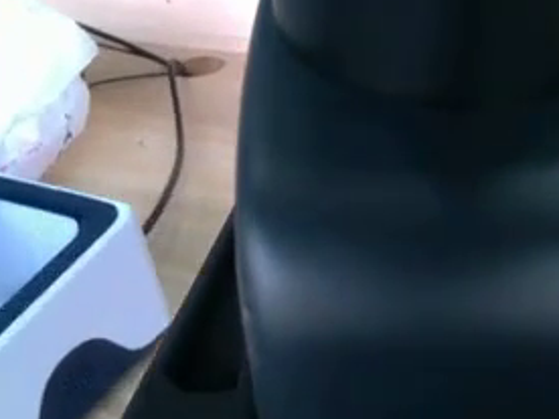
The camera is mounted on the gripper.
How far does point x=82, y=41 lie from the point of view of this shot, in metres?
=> 0.482
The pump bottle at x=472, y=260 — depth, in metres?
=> 0.050
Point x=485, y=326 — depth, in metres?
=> 0.051
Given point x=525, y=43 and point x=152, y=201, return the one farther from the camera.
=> point x=152, y=201
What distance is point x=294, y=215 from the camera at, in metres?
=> 0.053
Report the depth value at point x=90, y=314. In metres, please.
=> 0.268
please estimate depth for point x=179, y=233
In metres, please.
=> 0.389
